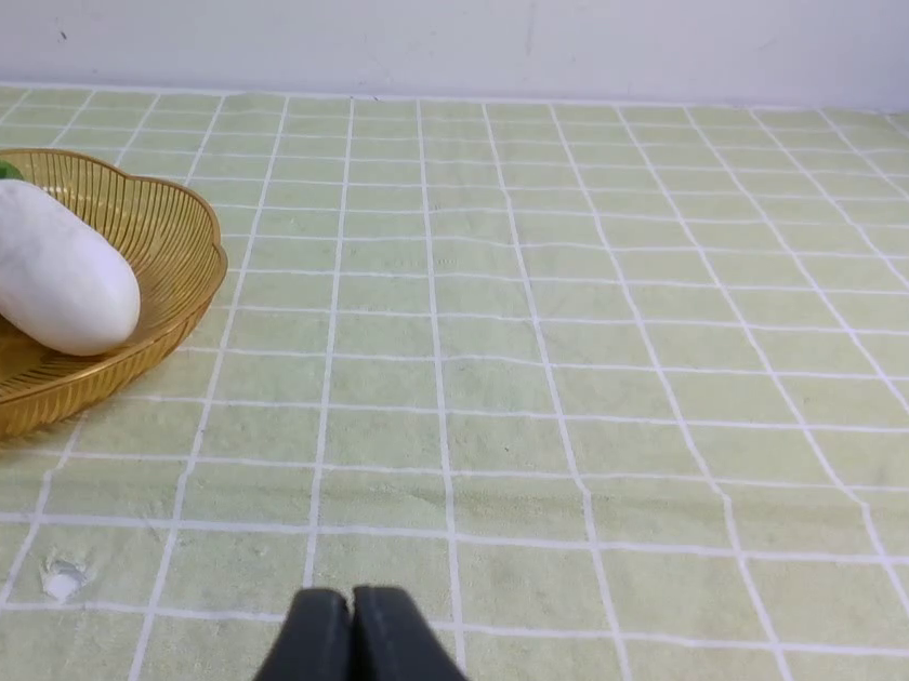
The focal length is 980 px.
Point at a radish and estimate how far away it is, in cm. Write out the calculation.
Pixel: (51, 274)
Endpoints: (5, 318), (83, 221)
Apparent size = sqrt((83 - 5)^2 + (318 - 221)^2) = 124 px
Physical size ≈ 5.3 cm
Distance = focal length * physical size / apparent size = 980 * 5.3 / 124 = 41.9 cm
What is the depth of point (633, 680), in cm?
28.9
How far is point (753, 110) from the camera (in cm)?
72.0
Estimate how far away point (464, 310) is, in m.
0.468
